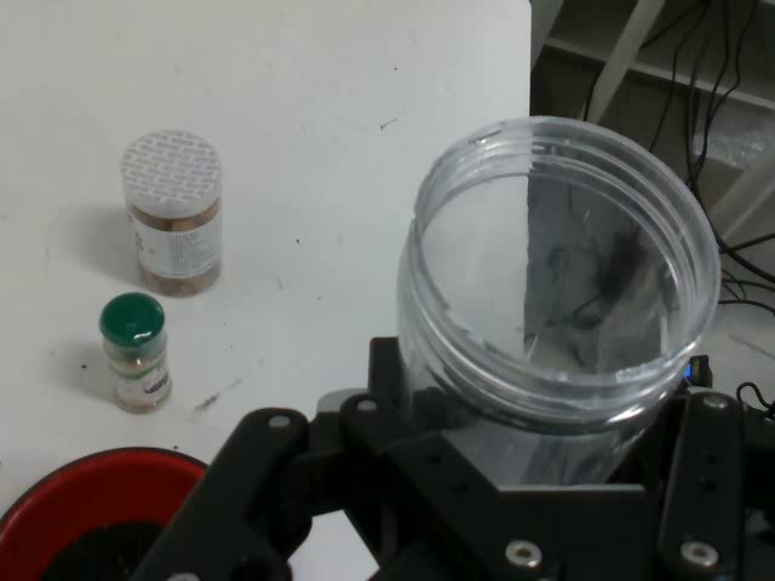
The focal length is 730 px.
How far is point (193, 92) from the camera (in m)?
0.679
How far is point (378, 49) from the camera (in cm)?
75.2
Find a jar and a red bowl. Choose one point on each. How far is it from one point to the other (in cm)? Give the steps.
Jar: at (171, 168), depth ≈ 48.8 cm
Red bowl: at (112, 487), depth ≈ 45.2 cm
Gap across the image ≈ 20.3 cm
Depth gap = 48.8 - 45.2 = 3.6 cm
Distance = √(gap across the image² + depth gap²) = √(20.3² + 3.6²) = 20.6 cm
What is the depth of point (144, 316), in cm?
44.7
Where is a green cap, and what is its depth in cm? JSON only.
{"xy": [133, 317], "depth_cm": 44.5}
